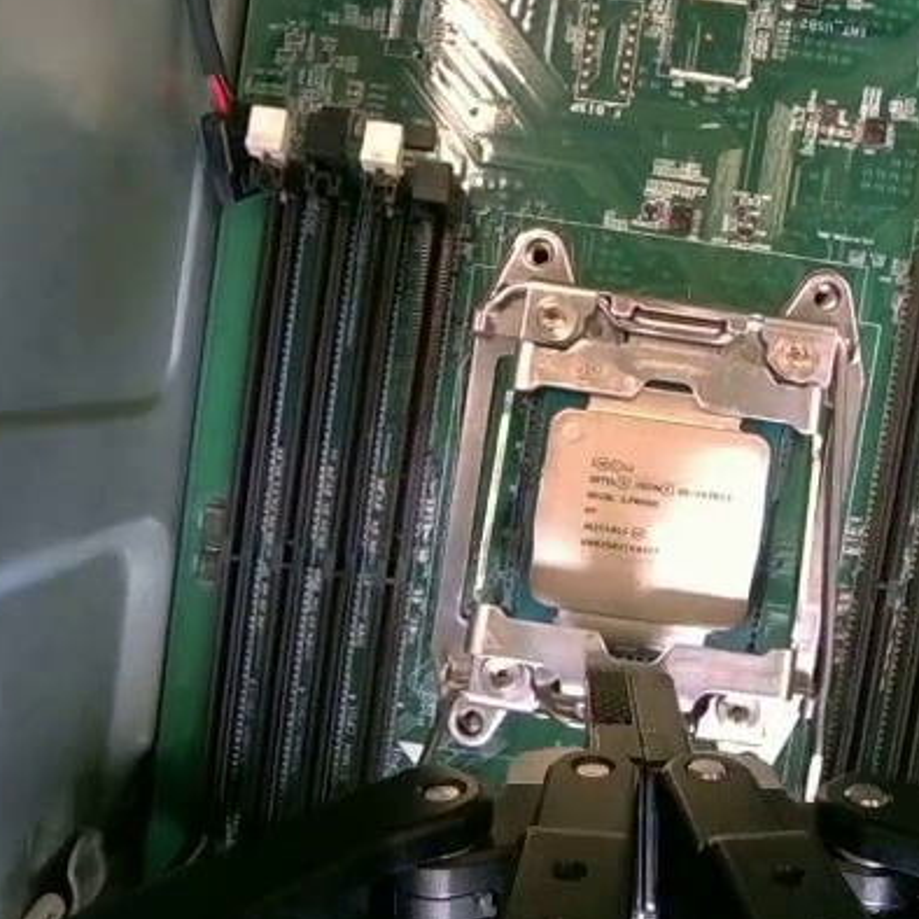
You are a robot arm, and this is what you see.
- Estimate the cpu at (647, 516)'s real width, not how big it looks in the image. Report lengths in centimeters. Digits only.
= 4.3
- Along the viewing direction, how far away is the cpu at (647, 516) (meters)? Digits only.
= 0.174
